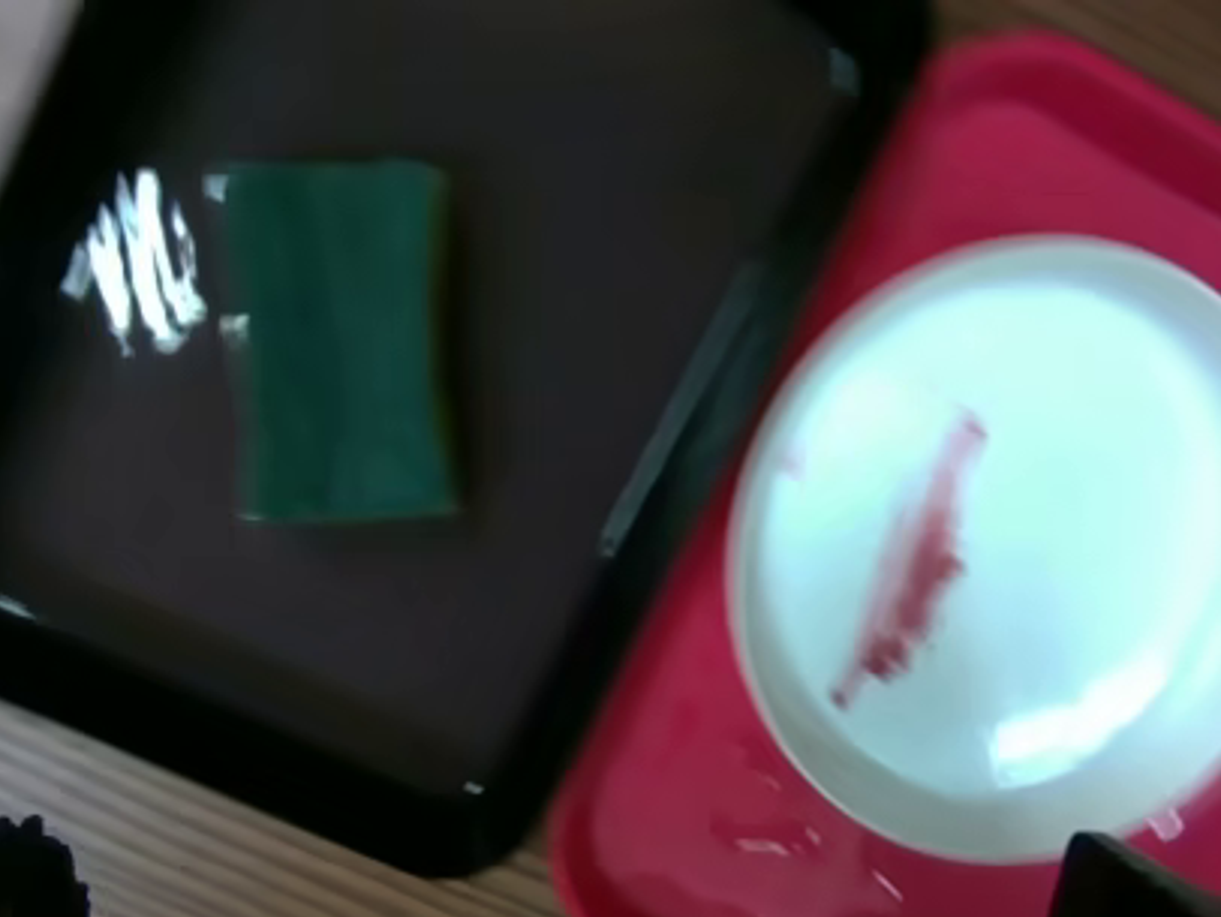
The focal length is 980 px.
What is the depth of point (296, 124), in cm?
26.6
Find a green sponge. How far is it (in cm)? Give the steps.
Pixel: (335, 226)
Endpoints: (328, 166), (342, 520)
Size in the image = sqrt((342 - 328)^2 + (520 - 166)^2) = 354 px
True size: about 8.9 cm
Depth = focal length * true size / size in the image = 980 * 8.9 / 354 = 24.6 cm
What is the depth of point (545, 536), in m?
0.290
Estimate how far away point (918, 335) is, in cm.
29.1
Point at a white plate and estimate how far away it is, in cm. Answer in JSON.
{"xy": [1036, 422], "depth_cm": 29.9}
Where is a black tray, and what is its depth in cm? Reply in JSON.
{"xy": [356, 671], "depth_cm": 29.0}
